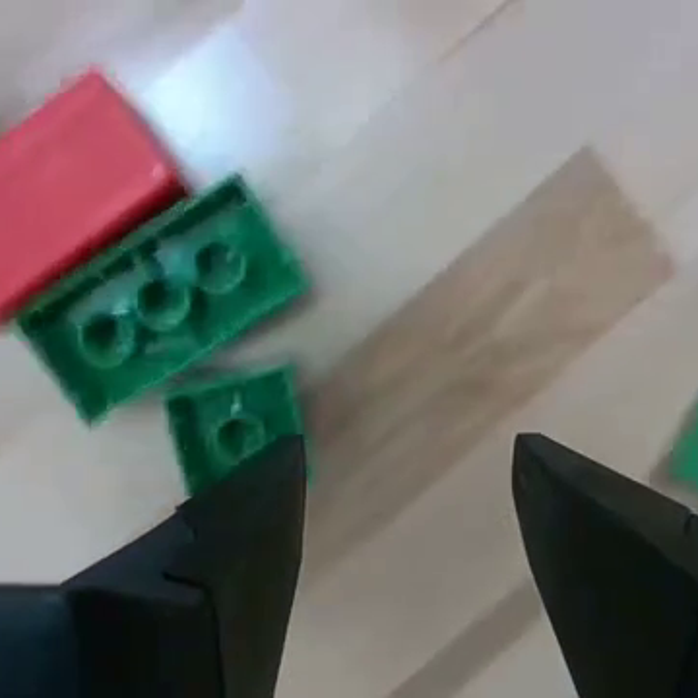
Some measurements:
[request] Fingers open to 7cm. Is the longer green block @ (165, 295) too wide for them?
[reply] no
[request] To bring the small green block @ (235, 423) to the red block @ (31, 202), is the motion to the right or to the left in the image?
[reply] left
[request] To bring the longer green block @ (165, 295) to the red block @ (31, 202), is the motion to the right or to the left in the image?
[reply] left
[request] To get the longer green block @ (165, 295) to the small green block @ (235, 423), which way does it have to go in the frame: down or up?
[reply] down
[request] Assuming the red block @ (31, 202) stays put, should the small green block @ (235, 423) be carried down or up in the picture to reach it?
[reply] up
